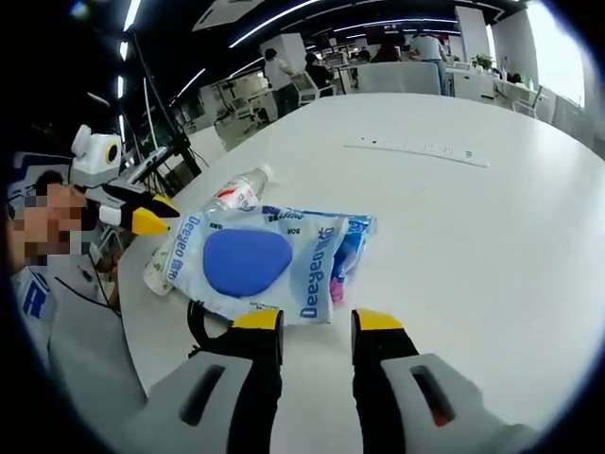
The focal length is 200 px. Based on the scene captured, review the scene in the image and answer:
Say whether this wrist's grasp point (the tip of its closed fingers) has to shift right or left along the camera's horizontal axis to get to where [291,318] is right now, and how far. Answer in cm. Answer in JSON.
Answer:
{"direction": "left", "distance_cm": 2.8}

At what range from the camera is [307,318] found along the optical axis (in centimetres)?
14.0

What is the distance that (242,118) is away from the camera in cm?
398.9

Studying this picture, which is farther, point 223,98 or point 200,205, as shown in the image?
point 223,98

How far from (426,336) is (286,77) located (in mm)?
3679

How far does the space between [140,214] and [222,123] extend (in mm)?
5299

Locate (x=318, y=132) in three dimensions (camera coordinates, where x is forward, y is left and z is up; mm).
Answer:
(508, -16, 238)

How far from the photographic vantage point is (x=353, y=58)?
100.14 inches

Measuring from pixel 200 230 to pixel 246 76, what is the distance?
5622mm

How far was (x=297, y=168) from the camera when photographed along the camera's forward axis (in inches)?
15.01

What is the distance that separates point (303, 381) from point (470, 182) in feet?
1.061

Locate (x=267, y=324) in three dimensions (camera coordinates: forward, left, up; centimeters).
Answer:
(8.5, 2.2, -5.0)

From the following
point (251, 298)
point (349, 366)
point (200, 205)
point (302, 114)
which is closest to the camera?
point (349, 366)

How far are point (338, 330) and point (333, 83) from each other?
313.0cm

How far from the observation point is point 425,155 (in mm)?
301

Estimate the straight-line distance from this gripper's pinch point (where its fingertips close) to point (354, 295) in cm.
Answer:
5.4

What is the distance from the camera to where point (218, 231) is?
224 mm

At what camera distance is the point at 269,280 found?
0.573 ft

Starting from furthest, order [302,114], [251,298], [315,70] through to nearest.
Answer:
[315,70]
[302,114]
[251,298]

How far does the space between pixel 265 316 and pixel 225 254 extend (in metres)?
0.129

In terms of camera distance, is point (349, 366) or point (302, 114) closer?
point (349, 366)

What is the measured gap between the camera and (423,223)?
0.205 metres

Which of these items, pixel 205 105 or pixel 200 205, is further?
pixel 205 105

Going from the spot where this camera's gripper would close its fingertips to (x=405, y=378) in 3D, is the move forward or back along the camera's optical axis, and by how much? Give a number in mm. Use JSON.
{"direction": "back", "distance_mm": 82}

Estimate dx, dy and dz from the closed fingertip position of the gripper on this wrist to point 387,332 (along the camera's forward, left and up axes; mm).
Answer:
(-50, -23, 3)

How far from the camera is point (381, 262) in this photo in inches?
7.43

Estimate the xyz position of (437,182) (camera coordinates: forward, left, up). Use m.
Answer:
(0.246, -0.181, 0.056)
